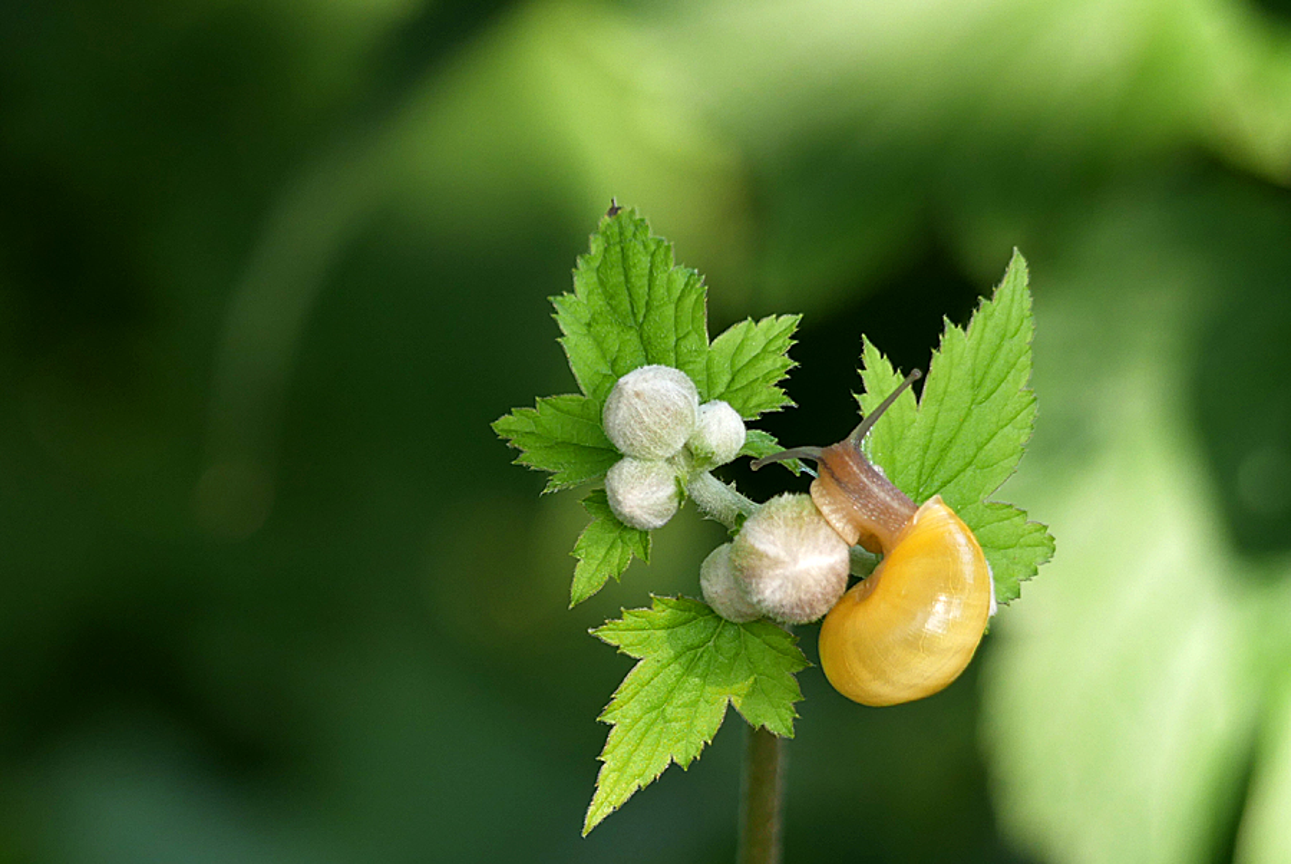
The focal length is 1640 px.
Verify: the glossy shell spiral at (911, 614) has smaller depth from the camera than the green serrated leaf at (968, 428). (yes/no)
Yes.
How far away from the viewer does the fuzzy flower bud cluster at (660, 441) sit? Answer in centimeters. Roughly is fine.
Approx. 15 cm.
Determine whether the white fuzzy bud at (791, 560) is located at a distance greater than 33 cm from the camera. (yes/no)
No.
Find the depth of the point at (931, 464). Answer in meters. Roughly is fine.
Approx. 0.17 m.
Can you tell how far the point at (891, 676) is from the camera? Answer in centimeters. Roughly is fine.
Approx. 14 cm.
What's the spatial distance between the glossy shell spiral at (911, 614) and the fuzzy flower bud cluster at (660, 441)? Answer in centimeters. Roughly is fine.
Approx. 3 cm.
